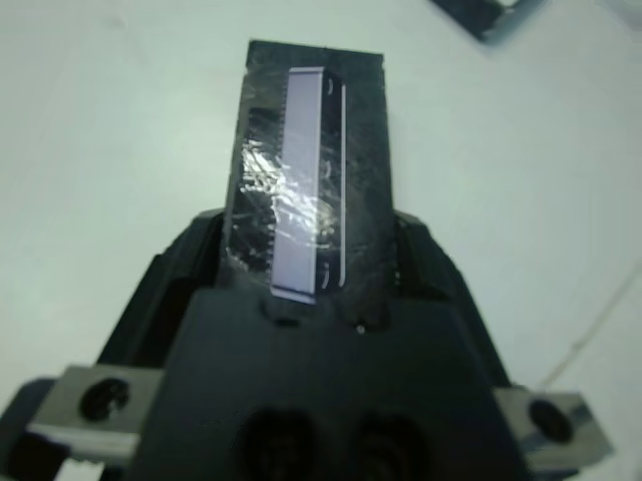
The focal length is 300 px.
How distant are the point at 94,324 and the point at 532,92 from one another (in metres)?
0.252

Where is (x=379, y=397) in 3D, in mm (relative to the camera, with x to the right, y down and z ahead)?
(11, 22, 43)

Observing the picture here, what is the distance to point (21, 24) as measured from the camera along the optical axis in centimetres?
12.2

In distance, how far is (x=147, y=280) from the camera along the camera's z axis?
0.252ft

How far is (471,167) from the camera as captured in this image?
151 mm

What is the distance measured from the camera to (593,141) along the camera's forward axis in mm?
177

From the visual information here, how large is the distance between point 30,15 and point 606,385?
1.026 ft

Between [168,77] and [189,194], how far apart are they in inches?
2.22

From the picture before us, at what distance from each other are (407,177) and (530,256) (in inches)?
2.81

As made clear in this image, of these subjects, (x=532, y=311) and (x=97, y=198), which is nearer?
(x=97, y=198)

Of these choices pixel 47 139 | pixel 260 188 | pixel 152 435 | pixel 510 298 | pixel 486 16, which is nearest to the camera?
pixel 152 435

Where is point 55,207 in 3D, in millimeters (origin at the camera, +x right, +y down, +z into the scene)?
(-90, -12, 106)

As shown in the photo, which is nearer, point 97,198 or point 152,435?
point 152,435

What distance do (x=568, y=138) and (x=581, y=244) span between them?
6.6 centimetres

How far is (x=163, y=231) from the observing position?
4.39 inches

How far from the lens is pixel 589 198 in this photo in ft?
0.536

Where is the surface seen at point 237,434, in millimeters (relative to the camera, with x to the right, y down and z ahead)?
(-9, 25, 38)

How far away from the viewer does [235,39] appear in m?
0.142

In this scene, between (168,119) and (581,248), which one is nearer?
(168,119)

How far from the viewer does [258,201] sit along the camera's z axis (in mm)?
89

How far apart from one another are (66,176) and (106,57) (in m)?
0.058

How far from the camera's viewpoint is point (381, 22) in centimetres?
16.6

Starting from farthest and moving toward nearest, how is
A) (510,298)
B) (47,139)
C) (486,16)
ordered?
(486,16)
(510,298)
(47,139)
